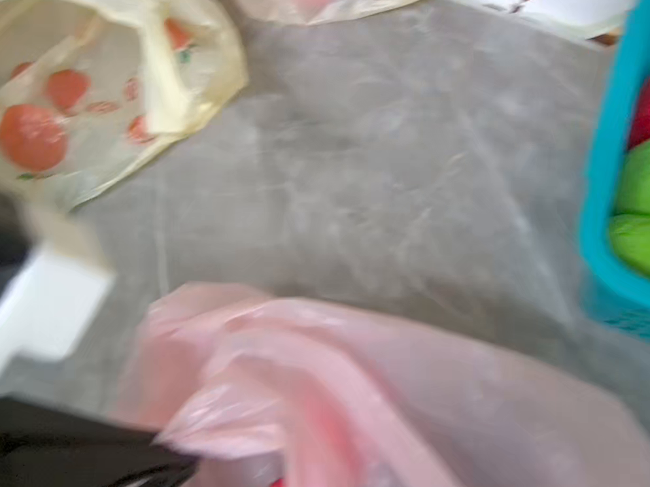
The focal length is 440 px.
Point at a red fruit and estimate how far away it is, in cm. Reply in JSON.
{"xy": [32, 140], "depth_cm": 40.1}
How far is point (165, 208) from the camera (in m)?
0.397
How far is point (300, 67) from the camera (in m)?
0.455
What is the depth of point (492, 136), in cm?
39.5
